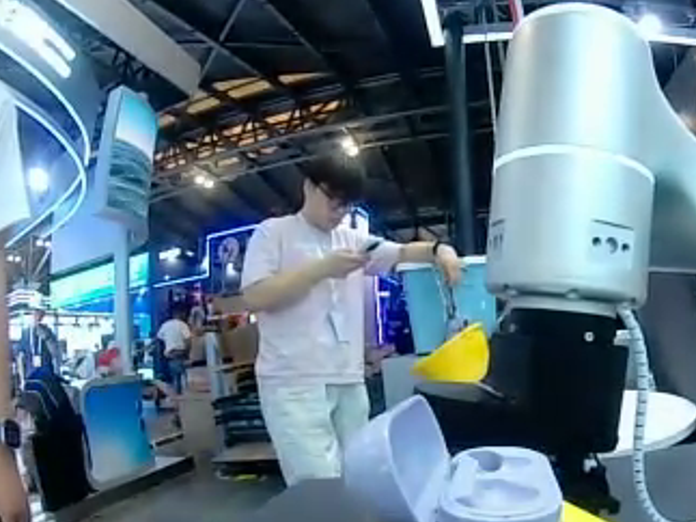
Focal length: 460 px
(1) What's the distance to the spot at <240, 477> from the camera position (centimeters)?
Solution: I'd estimate 302.5 cm.
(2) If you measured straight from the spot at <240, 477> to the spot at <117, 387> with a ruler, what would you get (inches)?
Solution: My estimate is 43.8 in.
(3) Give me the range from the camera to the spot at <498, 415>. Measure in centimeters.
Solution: It's roughly 20.3 cm from the lens.
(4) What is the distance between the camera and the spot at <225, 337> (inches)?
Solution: The depth is 142.2 in.
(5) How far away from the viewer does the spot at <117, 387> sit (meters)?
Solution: I'd say 2.878 m.
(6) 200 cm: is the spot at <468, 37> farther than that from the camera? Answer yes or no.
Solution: Yes
